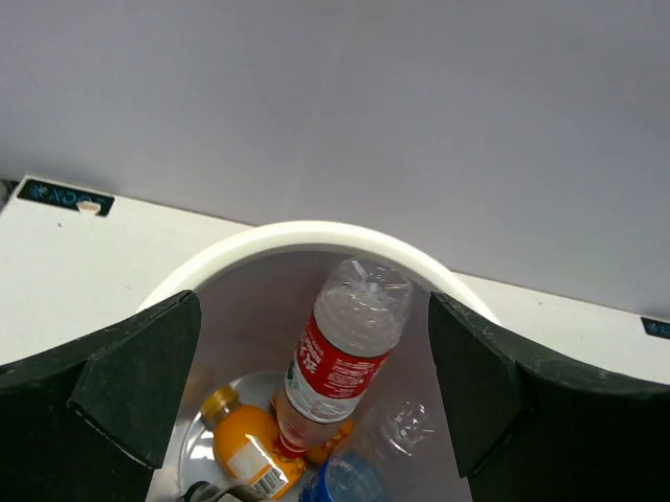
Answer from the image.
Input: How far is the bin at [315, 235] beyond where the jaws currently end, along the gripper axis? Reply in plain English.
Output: In the pointing direction, the distance still to close between the jaws and the bin at [315, 235] is 9.9 centimetres.
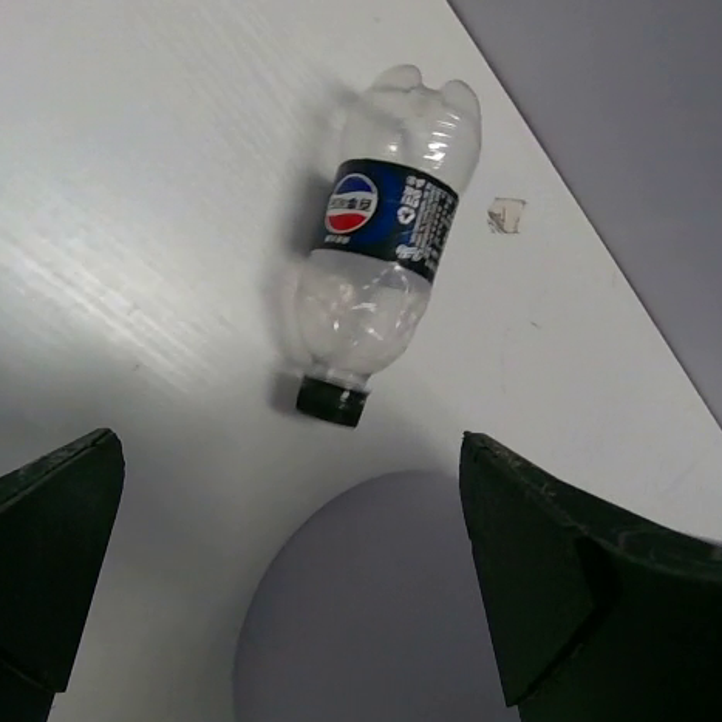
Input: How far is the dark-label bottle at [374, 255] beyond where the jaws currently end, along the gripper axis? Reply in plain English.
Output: In the pointing direction, the distance still to close between the jaws and the dark-label bottle at [374, 255] is 11.6 centimetres.
